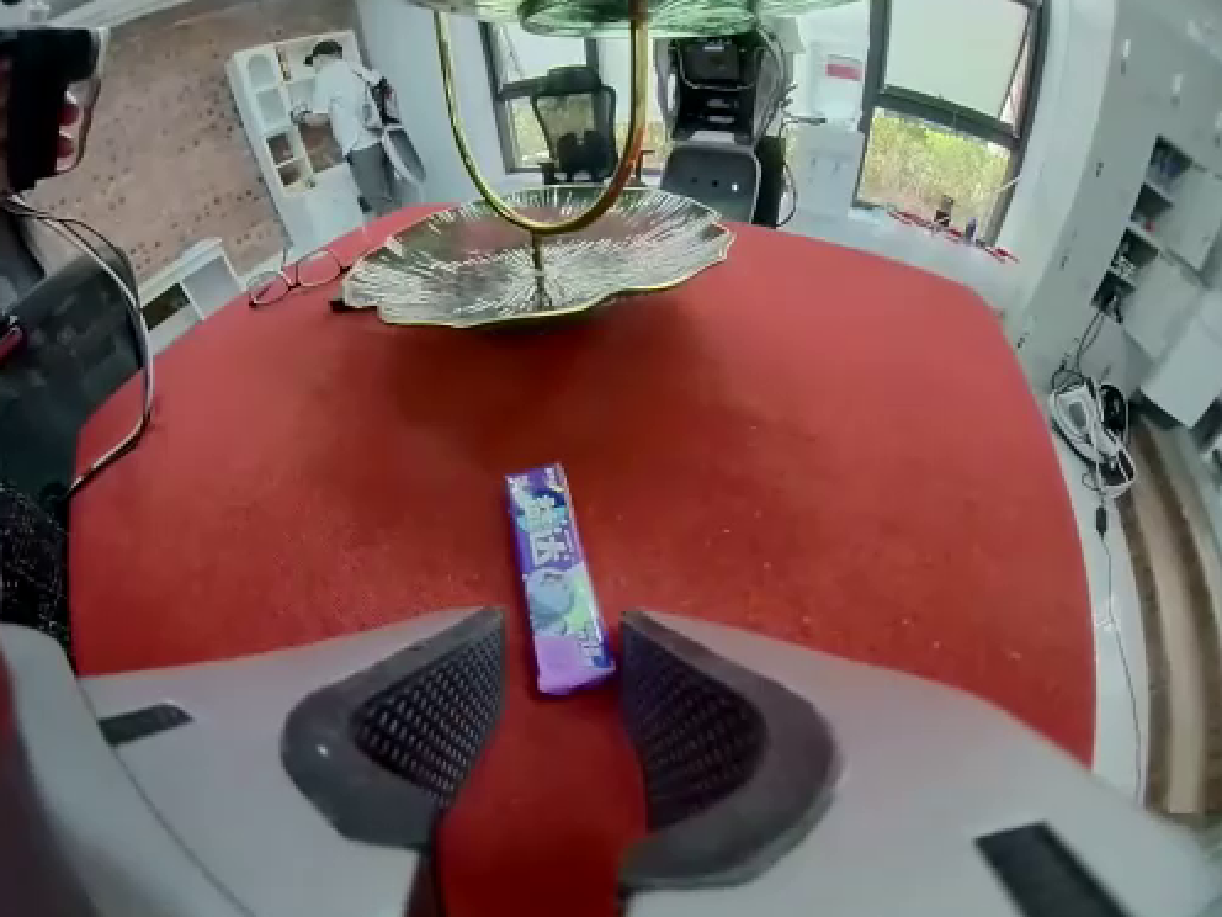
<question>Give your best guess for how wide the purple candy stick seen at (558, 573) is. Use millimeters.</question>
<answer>~21 mm</answer>
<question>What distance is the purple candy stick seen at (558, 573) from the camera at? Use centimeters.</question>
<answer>~10.9 cm</answer>
